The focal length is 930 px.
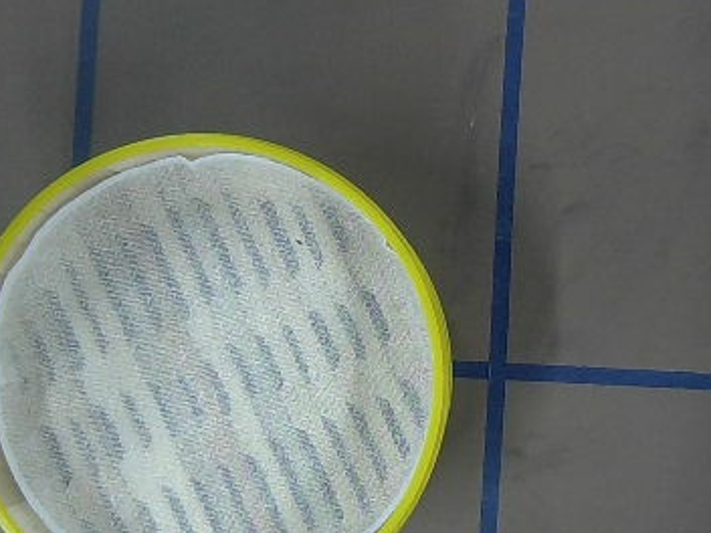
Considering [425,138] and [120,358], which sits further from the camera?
[425,138]

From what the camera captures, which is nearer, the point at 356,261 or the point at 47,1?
the point at 356,261

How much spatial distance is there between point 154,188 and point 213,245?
0.037m

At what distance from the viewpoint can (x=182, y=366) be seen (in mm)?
463

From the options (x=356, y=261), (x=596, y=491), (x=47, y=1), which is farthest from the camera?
(x=47, y=1)

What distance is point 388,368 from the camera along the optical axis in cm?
45.3

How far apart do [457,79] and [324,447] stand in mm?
228

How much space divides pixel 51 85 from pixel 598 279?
0.332 m

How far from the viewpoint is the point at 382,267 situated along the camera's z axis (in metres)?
0.452

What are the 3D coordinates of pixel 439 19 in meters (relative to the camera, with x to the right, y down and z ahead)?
(0.049, -0.143, 0.548)

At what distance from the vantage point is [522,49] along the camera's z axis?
0.543 m

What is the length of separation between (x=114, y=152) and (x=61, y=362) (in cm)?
10.7

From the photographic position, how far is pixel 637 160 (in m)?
0.533

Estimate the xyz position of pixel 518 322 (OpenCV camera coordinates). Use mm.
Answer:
(94, 32, 533)

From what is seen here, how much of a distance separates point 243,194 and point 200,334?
70mm

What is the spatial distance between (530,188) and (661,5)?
13.2 centimetres

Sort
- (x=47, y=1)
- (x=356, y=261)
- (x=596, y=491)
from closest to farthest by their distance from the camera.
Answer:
(x=356, y=261) < (x=596, y=491) < (x=47, y=1)

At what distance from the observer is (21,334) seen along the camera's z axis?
1.514 feet

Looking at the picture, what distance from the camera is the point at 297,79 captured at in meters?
0.552

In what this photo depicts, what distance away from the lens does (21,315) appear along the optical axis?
0.460m

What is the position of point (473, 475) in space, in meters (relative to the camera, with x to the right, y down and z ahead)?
(0.068, 0.121, 0.530)

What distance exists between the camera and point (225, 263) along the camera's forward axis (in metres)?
0.463

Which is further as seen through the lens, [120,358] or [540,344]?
[540,344]
